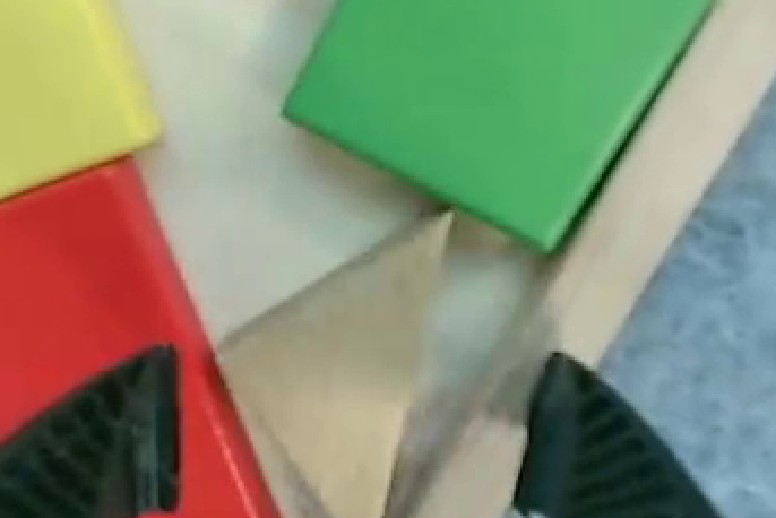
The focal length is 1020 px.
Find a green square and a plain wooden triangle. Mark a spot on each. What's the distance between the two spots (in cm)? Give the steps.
Green square: at (507, 26), depth ≈ 11.1 cm
Plain wooden triangle: at (322, 369), depth ≈ 12.9 cm
Offset across the image ≈ 4.5 cm
Depth offset = 12.9 - 11.1 = 1.8 cm
Straight-line distance = √(offset across the image² + depth offset²) = √(4.5² + 1.8²) = 4.8 cm
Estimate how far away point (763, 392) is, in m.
0.128
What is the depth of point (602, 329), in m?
0.120
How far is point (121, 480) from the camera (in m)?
0.103
